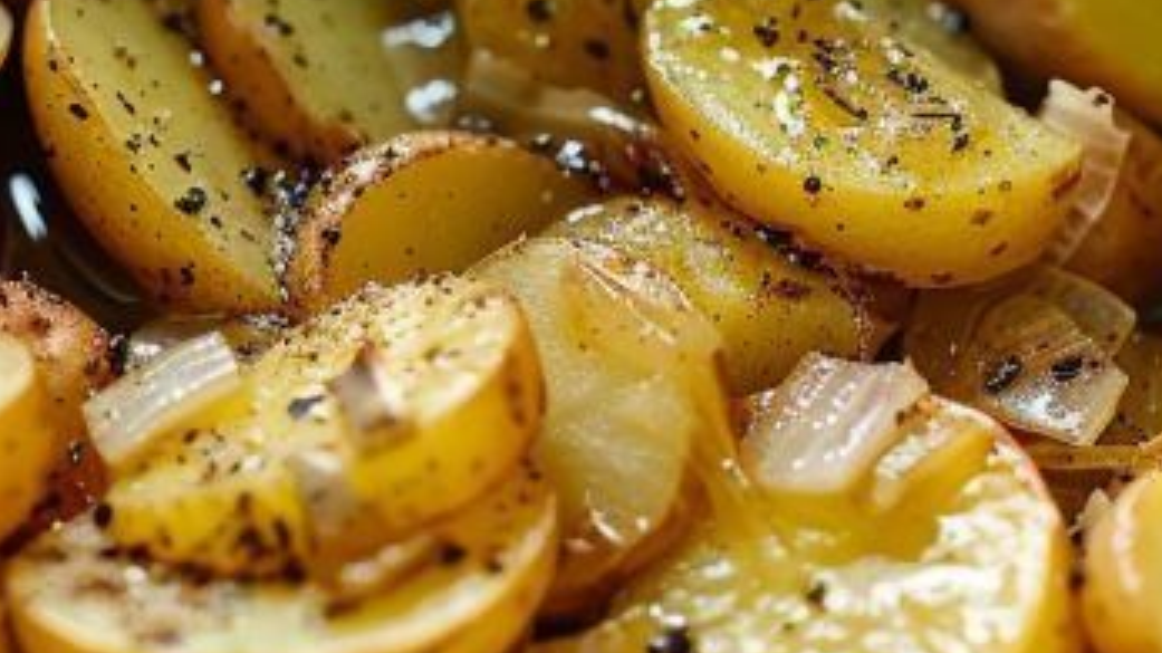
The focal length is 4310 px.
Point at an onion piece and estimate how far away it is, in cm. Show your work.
Position in the image: (159, 396)
Opposite edges: (92, 443), (229, 346)
Size in the image = sqrt((229 - 92)^2 + (443 - 346)^2) = 168 px
Physical size: about 1.7 cm
Distance = focal length * physical size / size in the image = 4310 * 1.7 / 168 = 43.6 cm
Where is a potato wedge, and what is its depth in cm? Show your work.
Position in the image: (282, 631)
Opposite edges: (28, 651), (537, 604)
Size in the image = sqrt((537 - 28)^2 + (651 - 604)^2) = 511 px
Physical size: about 4.9 cm
Distance = focal length * physical size / size in the image = 4310 * 4.9 / 511 = 41.3 cm
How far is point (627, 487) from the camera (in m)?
0.438
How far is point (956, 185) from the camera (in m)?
0.468
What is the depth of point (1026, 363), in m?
0.471
